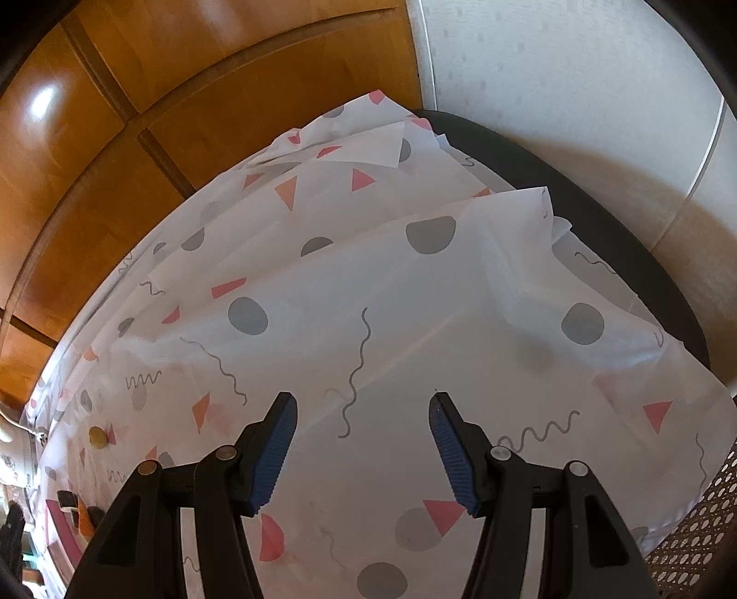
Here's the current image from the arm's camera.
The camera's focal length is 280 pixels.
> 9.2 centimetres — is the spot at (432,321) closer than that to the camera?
no
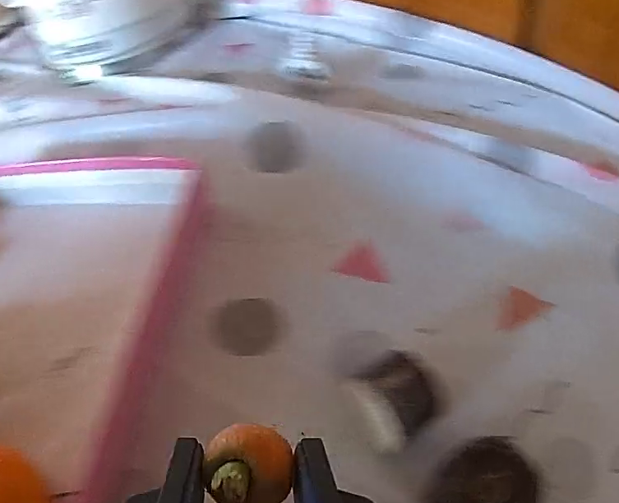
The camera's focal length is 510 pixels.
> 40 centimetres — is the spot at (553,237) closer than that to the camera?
yes
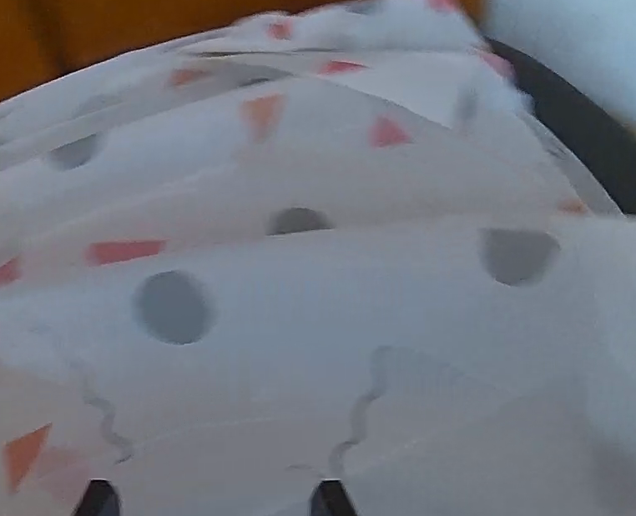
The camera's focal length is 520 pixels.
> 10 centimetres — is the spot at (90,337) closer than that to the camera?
no
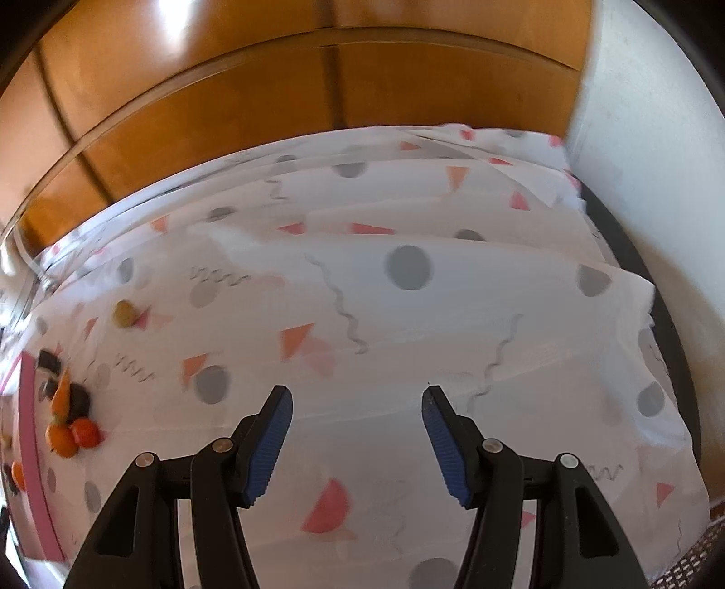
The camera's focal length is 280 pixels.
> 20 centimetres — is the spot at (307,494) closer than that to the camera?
yes
